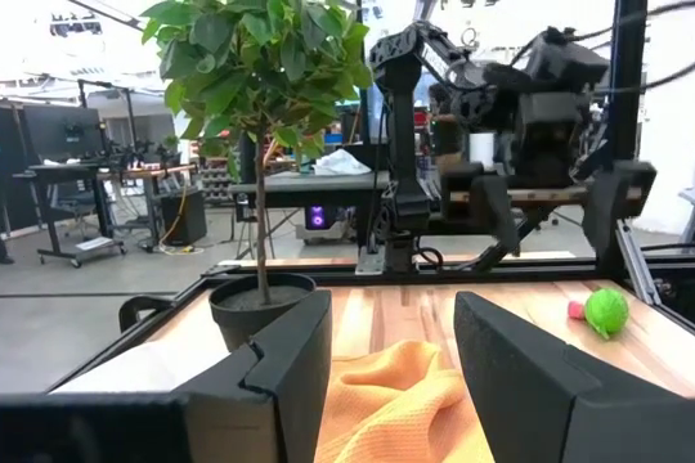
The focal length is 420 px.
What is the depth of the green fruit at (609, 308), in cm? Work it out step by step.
Real span ≈ 5.6 cm
Edge pixels: (592, 326), (622, 296)
Apparent span = sqrt((622 - 592)^2 + (326 - 296)^2) = 42 px
Distance from the camera = focal length * real span / apparent span = 420 * 5.6 / 42 = 56.0 cm
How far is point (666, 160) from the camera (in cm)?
342.6
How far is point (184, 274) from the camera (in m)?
3.33
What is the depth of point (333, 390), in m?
0.38
